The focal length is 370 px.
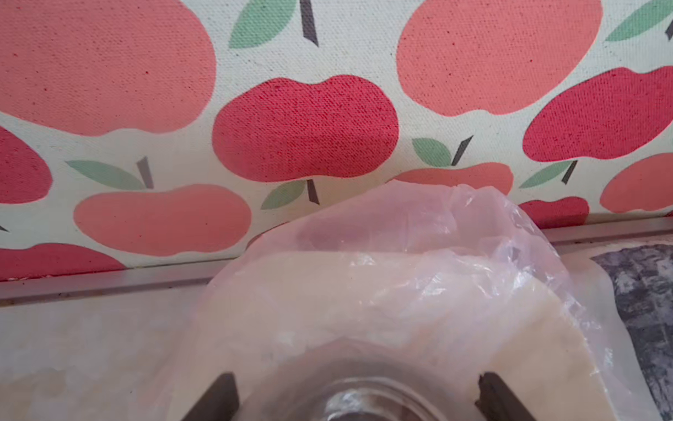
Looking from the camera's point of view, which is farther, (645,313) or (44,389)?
(44,389)

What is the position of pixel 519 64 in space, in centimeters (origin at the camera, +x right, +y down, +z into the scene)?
(17.4, -13.0, 33.2)

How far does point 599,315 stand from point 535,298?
26.2 centimetres

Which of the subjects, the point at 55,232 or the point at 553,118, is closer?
the point at 553,118

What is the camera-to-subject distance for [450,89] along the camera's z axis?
345 mm

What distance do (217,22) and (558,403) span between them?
320 millimetres

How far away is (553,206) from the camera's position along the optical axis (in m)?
0.525

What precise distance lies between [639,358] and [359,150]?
36.0 cm

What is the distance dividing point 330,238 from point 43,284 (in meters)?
0.462

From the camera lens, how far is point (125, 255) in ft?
1.614

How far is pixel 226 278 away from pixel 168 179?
0.238m

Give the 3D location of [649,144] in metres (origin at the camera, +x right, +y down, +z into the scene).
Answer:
(0.399, -0.079, 0.441)

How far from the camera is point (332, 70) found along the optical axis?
12.44 inches

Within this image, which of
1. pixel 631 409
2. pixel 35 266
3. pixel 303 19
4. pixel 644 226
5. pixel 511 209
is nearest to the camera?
pixel 631 409

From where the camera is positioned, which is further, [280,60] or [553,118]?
[553,118]

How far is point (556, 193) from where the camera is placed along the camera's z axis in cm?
50.0

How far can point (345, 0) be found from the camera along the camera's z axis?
27.1 cm

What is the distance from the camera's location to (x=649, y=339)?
0.386m

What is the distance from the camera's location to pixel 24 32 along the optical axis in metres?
0.263

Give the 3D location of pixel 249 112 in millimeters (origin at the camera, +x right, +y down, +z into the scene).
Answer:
(-79, -85, 341)

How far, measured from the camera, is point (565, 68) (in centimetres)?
34.0

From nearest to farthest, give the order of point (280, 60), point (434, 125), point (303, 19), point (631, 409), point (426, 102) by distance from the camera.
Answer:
point (631, 409) → point (303, 19) → point (280, 60) → point (426, 102) → point (434, 125)

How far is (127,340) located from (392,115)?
0.377 m
